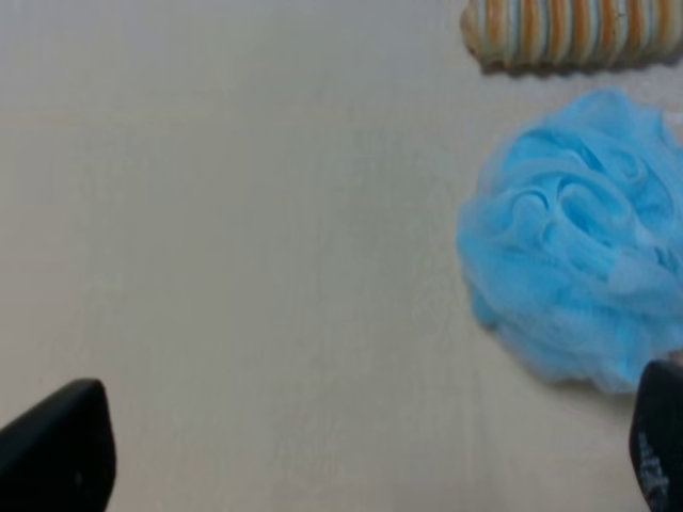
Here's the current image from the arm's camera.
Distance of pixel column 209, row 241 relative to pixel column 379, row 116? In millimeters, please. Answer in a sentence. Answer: The distance of pixel column 379, row 116 from pixel column 209, row 241 is about 132 millimeters.
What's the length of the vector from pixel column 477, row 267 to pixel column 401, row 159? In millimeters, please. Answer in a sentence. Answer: As the crow flies, pixel column 477, row 267 to pixel column 401, row 159 is 101 millimeters.
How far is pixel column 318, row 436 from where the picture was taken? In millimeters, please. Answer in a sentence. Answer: The distance between the lens and pixel column 318, row 436 is 345 millimeters.
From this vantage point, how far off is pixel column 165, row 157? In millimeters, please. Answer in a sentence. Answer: In this image, the depth of pixel column 165, row 157 is roughly 396 millimeters.
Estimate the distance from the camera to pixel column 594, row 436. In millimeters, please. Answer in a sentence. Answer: The z-distance from the camera to pixel column 594, row 436 is 347 millimeters.
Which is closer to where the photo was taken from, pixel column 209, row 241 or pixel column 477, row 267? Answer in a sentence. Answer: Looking at pixel column 209, row 241 and pixel column 477, row 267, the camera sits closer to pixel column 477, row 267.
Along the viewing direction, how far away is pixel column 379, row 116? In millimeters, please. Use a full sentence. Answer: The camera's distance to pixel column 379, row 116 comes out to 409 millimeters.
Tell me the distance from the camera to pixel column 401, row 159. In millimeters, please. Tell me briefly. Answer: Pixel column 401, row 159 is at a depth of 400 millimeters.
